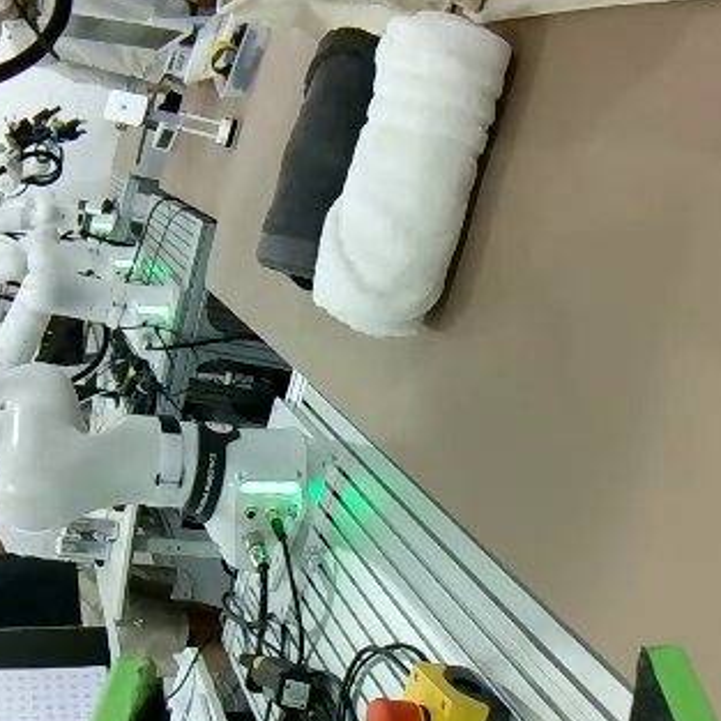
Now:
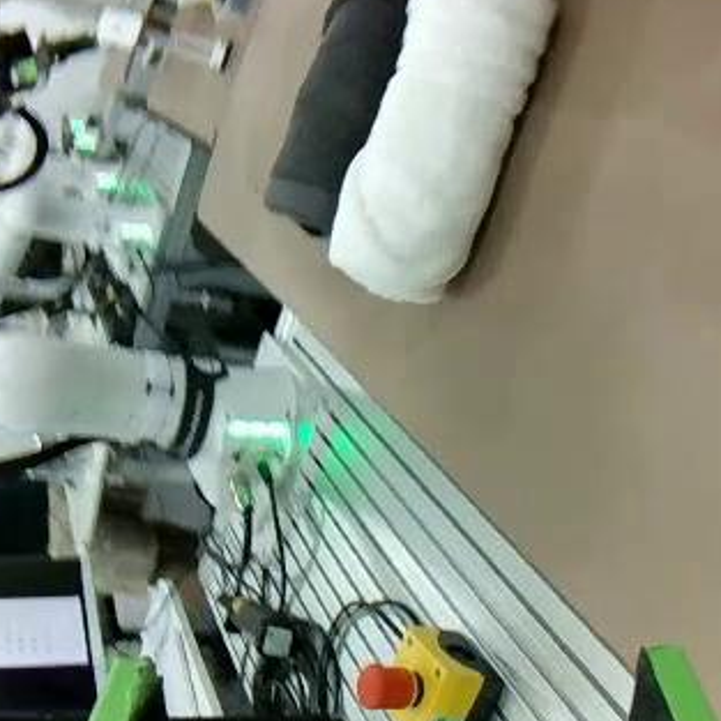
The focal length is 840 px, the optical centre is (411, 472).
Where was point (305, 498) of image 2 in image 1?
[318, 554]
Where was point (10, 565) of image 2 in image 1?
[35, 634]
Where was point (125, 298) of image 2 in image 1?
[145, 375]
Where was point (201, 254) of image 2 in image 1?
[217, 329]
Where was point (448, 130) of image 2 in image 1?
[415, 171]
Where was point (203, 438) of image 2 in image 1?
[218, 498]
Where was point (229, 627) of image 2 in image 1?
[251, 686]
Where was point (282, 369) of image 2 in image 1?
[293, 430]
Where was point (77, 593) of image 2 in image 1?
[104, 662]
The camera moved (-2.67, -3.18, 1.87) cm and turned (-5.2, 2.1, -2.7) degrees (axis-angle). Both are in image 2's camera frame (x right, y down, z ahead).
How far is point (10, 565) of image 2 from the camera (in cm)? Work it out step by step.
In image 1: (35, 634)
Lens distortion: too large to triangulate
Depth by eye ≈ 129.4 cm
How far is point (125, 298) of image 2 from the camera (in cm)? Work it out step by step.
In image 1: (145, 375)
Lens distortion: too large to triangulate
Depth by eye ≈ 208.9 cm
